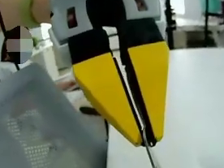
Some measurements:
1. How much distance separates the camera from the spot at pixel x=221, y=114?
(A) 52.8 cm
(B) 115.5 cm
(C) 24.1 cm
C
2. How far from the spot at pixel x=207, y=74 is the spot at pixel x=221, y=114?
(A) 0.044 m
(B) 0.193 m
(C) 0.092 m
B
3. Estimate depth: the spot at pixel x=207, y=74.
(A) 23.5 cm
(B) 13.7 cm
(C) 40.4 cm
C
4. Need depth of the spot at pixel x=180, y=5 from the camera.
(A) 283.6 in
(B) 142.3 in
B
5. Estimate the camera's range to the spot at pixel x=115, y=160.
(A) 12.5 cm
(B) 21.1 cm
B
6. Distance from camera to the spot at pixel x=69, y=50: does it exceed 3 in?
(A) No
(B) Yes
B
